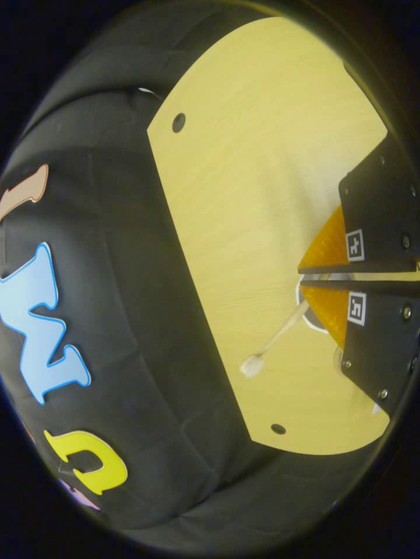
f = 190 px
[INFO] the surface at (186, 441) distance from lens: 18.3 in
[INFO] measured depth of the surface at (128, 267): 16.6 in
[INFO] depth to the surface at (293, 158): 7.7 in
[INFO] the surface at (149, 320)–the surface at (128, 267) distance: 5.5 in
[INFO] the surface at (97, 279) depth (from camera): 14.5 in
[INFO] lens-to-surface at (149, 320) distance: 17.6 in
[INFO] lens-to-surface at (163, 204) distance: 19.8 in
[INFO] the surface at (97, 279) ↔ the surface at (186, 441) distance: 22.8 in
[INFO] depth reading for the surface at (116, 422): 13.7 in
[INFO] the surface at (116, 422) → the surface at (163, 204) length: 24.9 in
